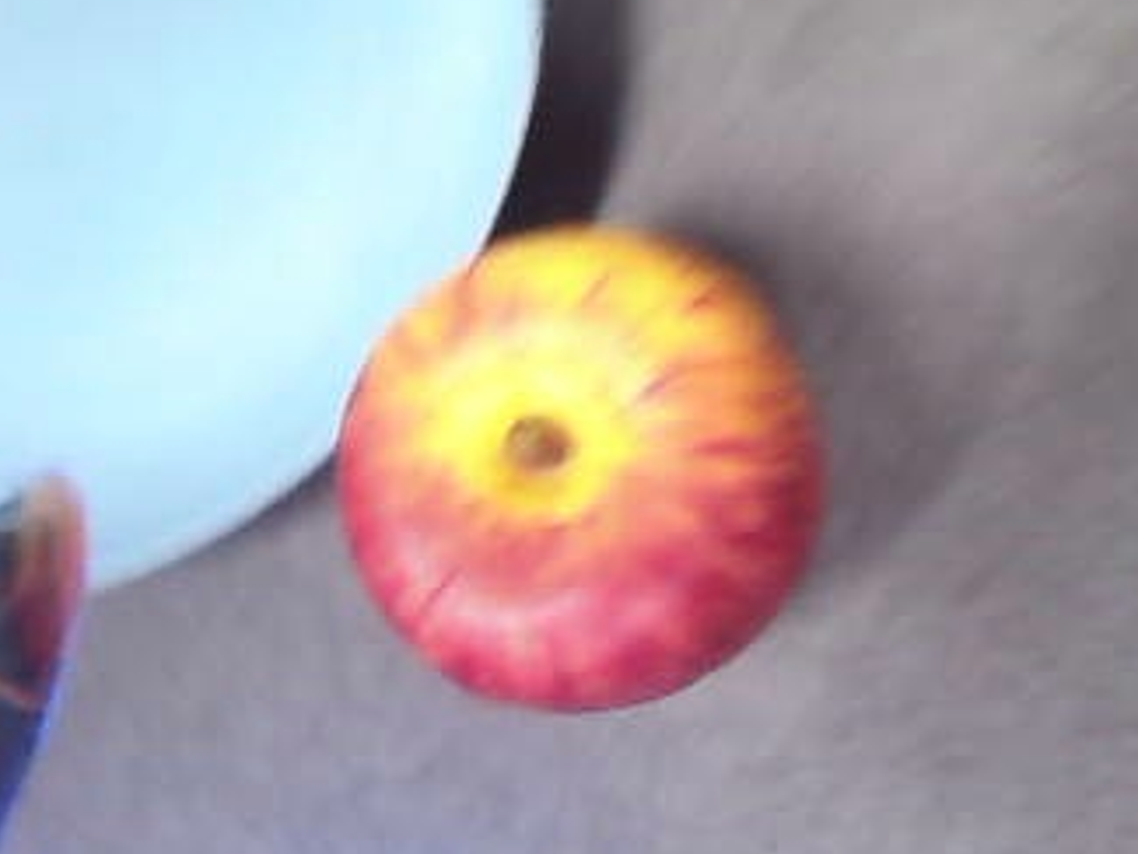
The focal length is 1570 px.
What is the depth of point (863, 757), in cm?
26.0
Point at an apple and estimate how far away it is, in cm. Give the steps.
Pixel: (583, 432)
Endpoints: (383, 604), (779, 340)
Apparent size = √((779 - 383)² + (604 - 340)²) = 476 px
Actual size ≈ 6.5 cm
Distance = focal length · actual size / apparent size = 1570 · 6.5 / 476 = 21.4 cm
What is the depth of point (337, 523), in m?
0.280
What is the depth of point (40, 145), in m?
0.302
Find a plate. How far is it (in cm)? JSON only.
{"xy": [22, 57], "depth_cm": 30.7}
